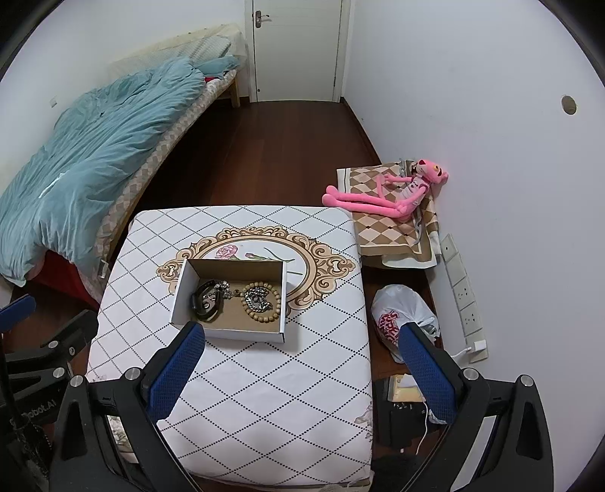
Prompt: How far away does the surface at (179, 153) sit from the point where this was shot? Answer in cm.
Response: 145.4 centimeters, roughly.

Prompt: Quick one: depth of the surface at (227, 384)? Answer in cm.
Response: About 32.8 centimeters.

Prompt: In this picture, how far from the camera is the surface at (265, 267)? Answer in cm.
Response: It's roughly 39.2 centimeters from the lens.

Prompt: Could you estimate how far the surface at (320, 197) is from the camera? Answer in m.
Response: Estimated at 1.210 meters.

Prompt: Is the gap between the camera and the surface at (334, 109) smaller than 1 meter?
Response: No

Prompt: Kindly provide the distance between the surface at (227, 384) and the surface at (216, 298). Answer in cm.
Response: ~15.4 centimeters

